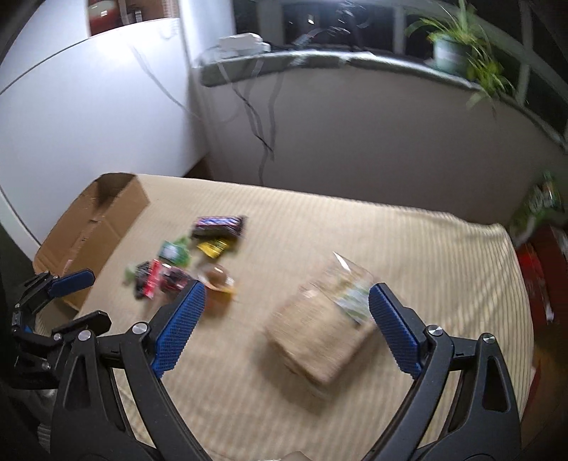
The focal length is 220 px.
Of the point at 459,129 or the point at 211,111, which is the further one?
the point at 211,111

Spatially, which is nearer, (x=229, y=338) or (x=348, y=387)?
(x=348, y=387)

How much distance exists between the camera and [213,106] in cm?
60.1

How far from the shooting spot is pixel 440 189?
536mm

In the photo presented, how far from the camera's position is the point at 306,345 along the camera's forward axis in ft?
0.528

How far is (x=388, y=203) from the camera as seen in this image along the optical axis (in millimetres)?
641

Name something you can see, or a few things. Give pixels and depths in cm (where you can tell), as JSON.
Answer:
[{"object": "dark chocolate bar", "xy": [218, 227], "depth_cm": 27.6}, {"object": "open cardboard box", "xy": [106, 212], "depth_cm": 25.9}, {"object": "red-and-dark packet", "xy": [159, 280], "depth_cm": 21.7}, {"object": "green packet", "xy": [174, 251], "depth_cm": 26.8}, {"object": "brown round sweet", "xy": [216, 278], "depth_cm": 22.4}, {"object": "red box", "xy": [539, 269]}]

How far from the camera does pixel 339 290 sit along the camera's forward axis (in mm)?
183

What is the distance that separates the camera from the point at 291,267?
0.829 ft

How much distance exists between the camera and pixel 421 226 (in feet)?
0.883

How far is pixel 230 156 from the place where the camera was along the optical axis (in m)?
0.723

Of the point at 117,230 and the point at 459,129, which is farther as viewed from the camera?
the point at 459,129

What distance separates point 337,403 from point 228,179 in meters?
0.783

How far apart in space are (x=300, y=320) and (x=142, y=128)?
586 mm

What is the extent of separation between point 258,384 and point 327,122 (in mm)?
575

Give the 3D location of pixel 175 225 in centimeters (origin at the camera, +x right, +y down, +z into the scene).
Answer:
(-17.2, 0.1, 31.4)

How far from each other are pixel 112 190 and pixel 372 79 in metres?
0.663

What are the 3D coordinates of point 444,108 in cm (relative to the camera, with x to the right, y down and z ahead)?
(39.8, -28.9, 37.9)
